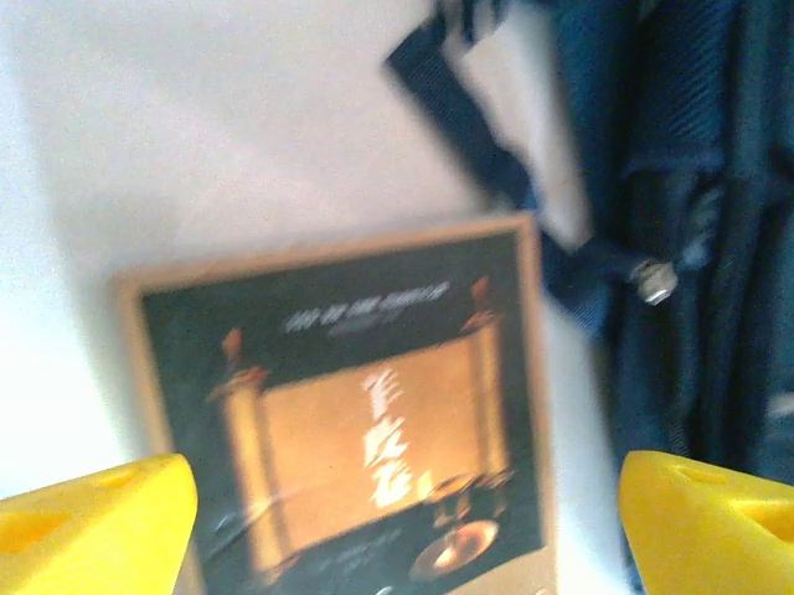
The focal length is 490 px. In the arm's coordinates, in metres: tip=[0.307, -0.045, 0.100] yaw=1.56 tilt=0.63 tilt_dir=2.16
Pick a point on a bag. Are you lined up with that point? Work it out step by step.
Bag: at (679, 86)
Where the gripper would land, going straight down: (290, 388)
Error right in the picture ≈ 0.152 m
Error up in the picture ≈ 0.105 m
Picture right, in the arm's axes = (cos(yaw), sin(yaw)) = (cos(1.56), sin(1.56)) = (0.011, 1.000)
Picture up, in the arm's axes = (-sin(yaw), cos(yaw)) = (-1.000, 0.011)
Move = error right * picture right + error up * picture up = 0.152 * (0.011, 1.000) + 0.105 * (-1.000, 0.011) = (-0.103, 0.153) m
Target = tip + move = (0.307, -0.045) + (-0.103, 0.153) = (0.204, 0.108) m
Length of the move = sqrt((-0.103)^2 + 0.153^2) = 0.184 m
Lined up (within 0.02 m)? 0.184 >= 0.02, so no
